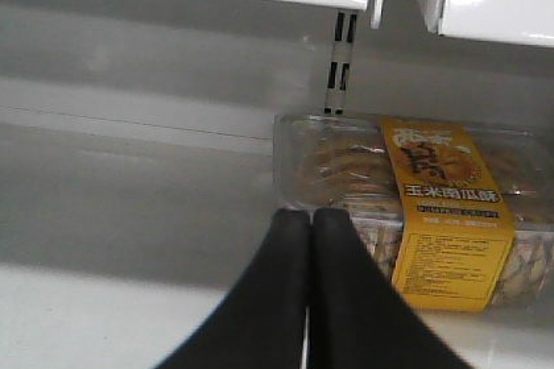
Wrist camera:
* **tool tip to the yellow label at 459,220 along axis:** 26.4 centimeters
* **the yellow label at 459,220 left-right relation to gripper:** right
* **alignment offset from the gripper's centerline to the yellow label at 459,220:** 9.8 centimeters right, 15.9 centimeters down
